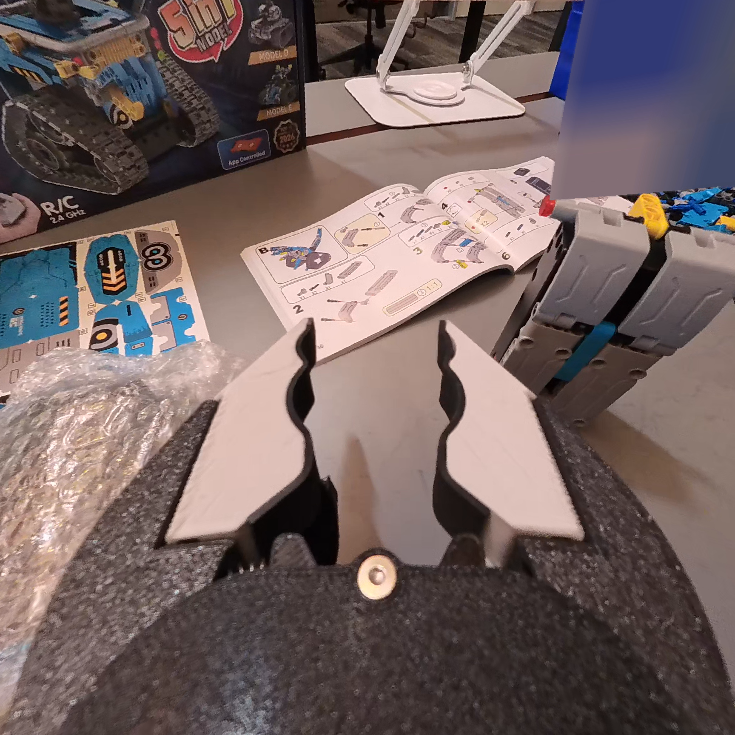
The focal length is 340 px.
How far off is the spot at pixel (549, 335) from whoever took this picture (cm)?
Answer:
14.4 centimeters.
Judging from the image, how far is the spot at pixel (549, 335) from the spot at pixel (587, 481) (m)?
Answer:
0.090 meters.
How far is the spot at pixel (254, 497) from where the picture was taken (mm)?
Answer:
69 millimeters.
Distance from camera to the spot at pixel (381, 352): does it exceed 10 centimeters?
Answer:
Yes.
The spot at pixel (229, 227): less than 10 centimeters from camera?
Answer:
No.
